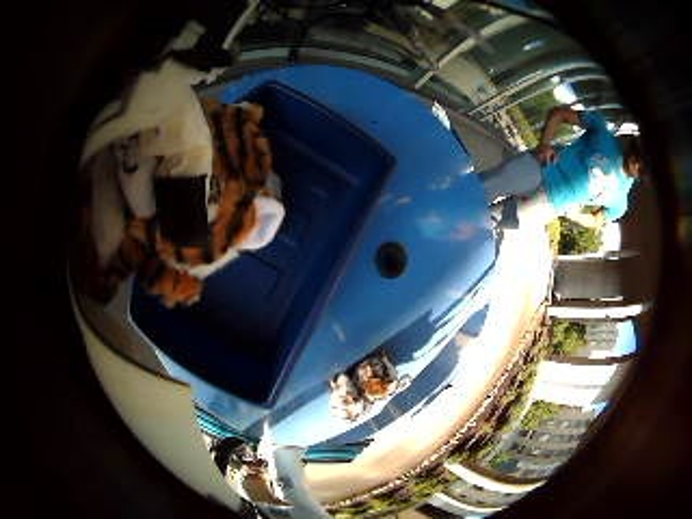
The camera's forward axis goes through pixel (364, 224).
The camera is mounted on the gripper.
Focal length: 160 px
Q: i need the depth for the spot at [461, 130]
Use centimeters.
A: It's 158.8 cm away.
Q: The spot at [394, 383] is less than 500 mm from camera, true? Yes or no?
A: yes
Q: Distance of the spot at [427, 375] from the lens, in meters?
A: 0.354 m from the camera.
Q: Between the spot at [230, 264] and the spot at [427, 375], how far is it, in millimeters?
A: 542 mm
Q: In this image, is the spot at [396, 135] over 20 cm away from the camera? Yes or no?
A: yes
